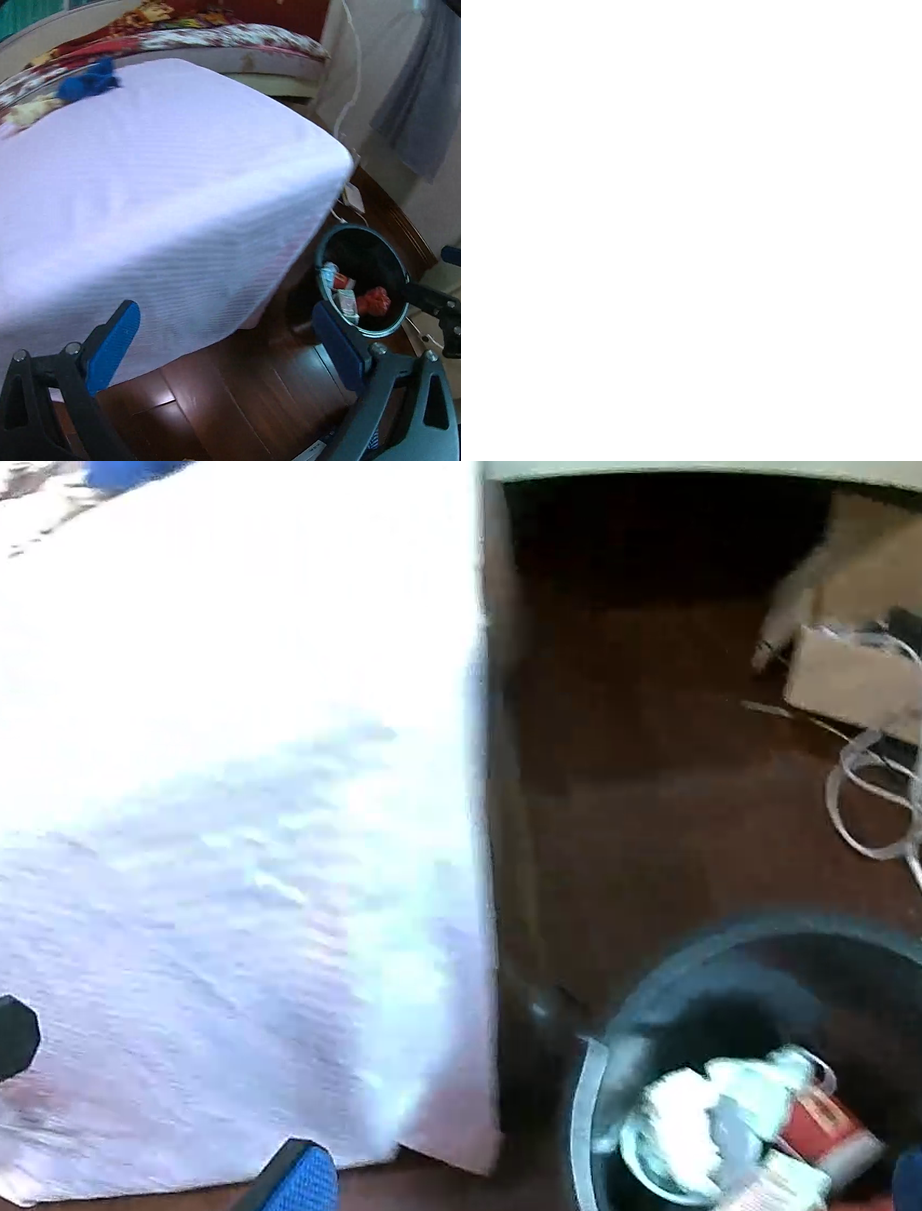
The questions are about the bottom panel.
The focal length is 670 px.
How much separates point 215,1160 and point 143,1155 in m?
0.064

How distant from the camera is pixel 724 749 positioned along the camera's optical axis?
2.360 feet

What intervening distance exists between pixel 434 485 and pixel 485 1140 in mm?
393

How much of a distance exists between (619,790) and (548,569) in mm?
513

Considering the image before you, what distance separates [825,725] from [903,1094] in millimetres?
530

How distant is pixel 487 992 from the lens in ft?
1.028

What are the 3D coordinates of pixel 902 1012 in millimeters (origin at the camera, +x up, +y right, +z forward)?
(-94, 247, 305)

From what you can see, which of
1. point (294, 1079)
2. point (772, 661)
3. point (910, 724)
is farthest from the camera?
point (772, 661)

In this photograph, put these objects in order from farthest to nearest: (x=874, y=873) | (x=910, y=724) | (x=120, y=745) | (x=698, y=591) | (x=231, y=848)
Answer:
(x=698, y=591) → (x=910, y=724) → (x=874, y=873) → (x=231, y=848) → (x=120, y=745)

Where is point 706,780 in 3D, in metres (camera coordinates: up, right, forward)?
(0.066, 0.265, 0.692)

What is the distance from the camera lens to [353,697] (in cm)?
18.2

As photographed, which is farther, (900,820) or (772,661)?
(772,661)

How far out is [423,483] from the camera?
241 mm

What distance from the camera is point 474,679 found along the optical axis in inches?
7.28

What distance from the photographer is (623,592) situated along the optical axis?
959 mm

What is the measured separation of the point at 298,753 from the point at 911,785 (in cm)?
71.6

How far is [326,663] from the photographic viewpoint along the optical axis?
0.179m

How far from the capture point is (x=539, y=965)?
482 millimetres

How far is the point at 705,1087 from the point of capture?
0.367 meters

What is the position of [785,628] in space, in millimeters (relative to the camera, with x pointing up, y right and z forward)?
(279, 389, 738)

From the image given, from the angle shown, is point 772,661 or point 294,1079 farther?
point 772,661

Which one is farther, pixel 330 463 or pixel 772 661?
pixel 772 661

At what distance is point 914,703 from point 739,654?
257 millimetres
